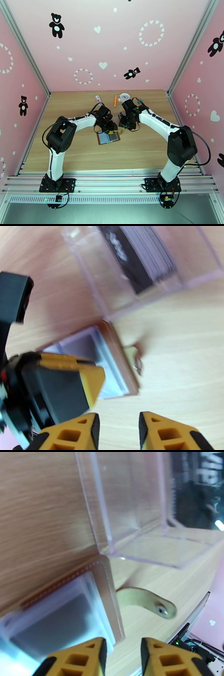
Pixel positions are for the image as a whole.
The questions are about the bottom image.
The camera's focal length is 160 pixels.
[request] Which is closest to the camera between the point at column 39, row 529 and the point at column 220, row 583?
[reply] point at column 39, row 529
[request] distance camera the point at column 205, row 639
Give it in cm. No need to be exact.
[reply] 61
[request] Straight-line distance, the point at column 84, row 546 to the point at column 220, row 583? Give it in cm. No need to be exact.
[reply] 62
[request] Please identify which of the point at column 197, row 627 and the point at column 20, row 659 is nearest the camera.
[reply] point at column 20, row 659
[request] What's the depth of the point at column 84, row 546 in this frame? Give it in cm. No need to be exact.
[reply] 9
